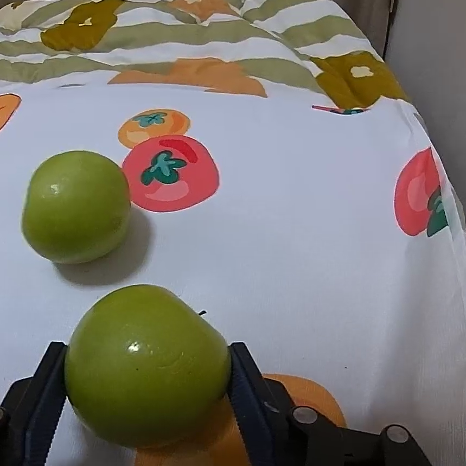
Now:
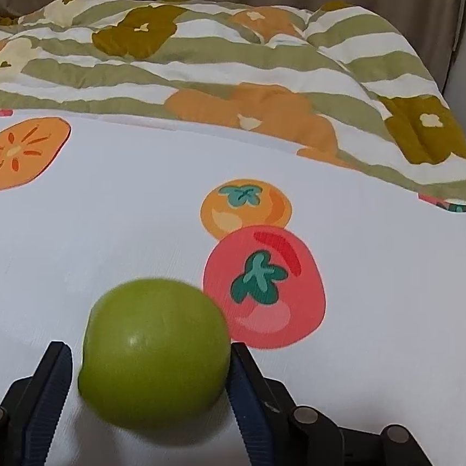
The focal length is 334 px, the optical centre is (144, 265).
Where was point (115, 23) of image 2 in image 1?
[61, 21]
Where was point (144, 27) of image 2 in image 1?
[88, 22]
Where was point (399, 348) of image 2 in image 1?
[292, 205]
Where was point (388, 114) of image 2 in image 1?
[319, 71]
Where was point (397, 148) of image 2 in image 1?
[327, 98]
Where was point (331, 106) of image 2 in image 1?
[261, 69]
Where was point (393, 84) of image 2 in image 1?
[325, 45]
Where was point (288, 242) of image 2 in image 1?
[186, 143]
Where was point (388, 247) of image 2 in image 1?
[277, 139]
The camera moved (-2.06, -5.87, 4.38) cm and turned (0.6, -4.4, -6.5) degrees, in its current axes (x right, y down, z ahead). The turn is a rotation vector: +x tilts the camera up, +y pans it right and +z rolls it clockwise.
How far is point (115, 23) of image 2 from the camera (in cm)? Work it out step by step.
In image 1: (61, 21)
Lens distortion: too large to triangulate
Depth ≈ 76.8 cm
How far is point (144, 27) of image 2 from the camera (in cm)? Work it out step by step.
In image 1: (88, 22)
Lens distortion: too large to triangulate
Depth ≈ 67.6 cm
